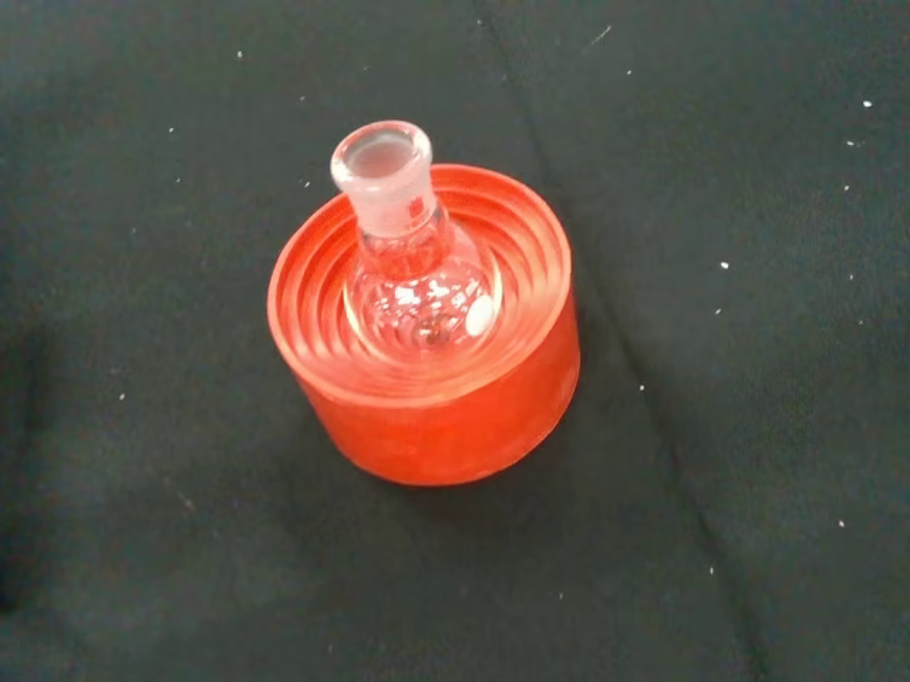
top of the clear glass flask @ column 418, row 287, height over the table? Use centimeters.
9.7 cm.
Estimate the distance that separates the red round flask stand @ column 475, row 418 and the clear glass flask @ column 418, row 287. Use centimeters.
4.2 cm.
